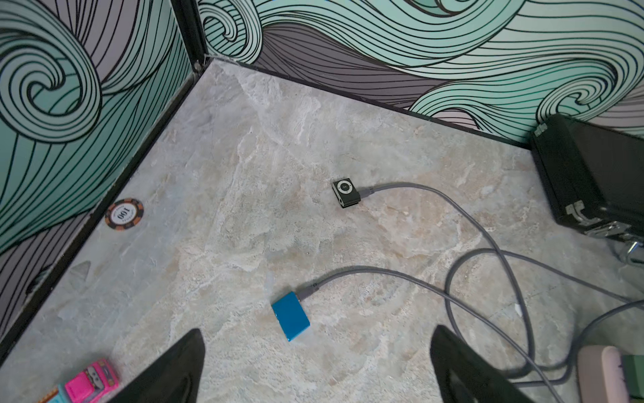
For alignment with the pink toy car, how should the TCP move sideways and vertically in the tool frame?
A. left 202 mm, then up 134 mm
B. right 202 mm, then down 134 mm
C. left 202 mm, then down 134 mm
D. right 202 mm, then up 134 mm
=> C.
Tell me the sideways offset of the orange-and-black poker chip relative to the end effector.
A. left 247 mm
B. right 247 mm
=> A.
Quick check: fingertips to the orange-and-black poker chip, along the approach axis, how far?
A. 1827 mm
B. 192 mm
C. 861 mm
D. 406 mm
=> B.
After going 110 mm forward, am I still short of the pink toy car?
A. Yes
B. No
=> B.
